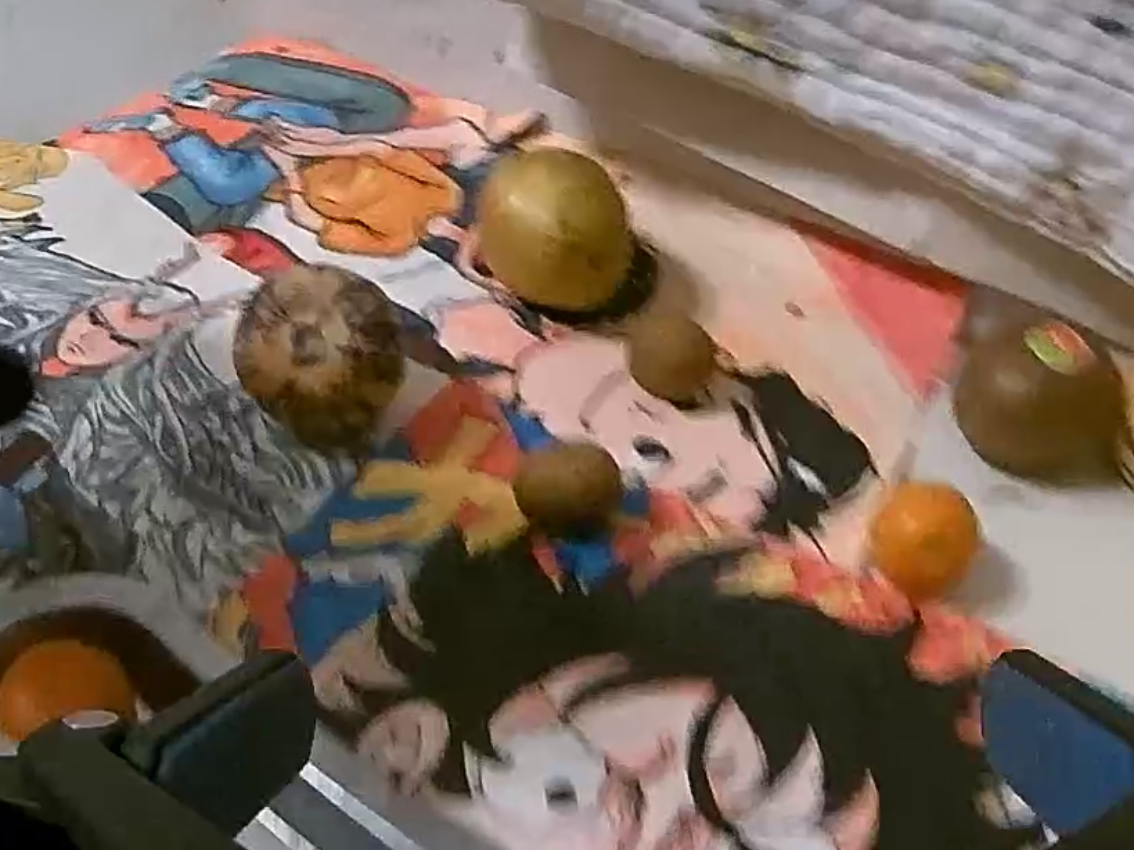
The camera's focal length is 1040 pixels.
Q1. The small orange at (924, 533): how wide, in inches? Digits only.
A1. 1.2

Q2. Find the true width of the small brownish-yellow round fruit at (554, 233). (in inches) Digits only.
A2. 2.1

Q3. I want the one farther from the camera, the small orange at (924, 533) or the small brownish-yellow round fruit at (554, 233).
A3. small brownish-yellow round fruit

